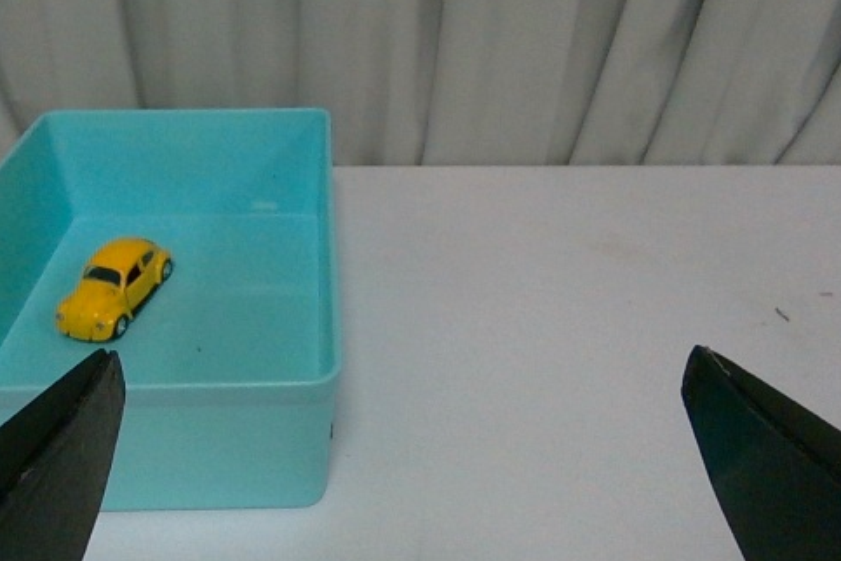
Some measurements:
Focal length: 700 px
Query: side-to-side offset of the turquoise bin at pixel <298, 391> from fingertips
Answer in metres.
Result: left: 0.022 m
Query: side-to-side offset of the single yellow beetle toy at pixel <114, 286> from fingertips
Answer in metres.
Result: left: 0.153 m
Query: How far forward must the end effector still travel before its fingertips draw even with the single yellow beetle toy at pixel <114, 286>, in metres?
Result: around 0.299 m
Query: how far ahead of the gripper tips is the turquoise bin at pixel <298, 391> along its axis
Answer in metres.
Result: around 0.142 m
Query: Robot, how far up or down in your own frame do you need to shift to line up with the turquoise bin at pixel <298, 391>, in metres?
Result: down: 0.147 m
